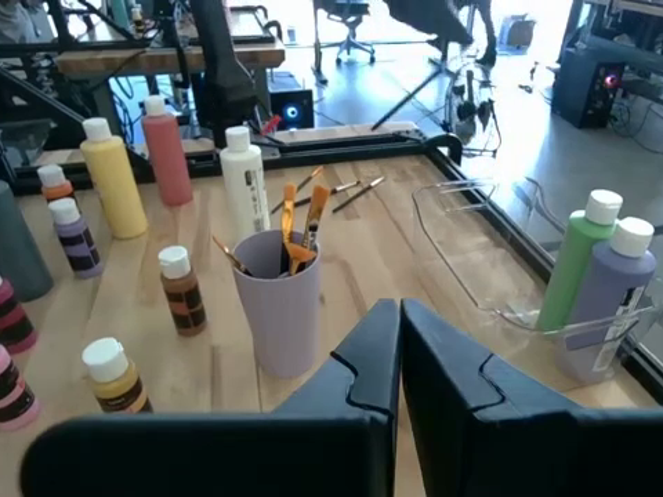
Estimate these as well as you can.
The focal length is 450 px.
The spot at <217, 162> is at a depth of 82 cm.
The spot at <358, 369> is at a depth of 7 cm.
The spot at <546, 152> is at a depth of 279 cm.
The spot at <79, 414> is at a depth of 42 cm.
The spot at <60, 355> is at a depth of 47 cm.
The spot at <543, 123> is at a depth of 321 cm.
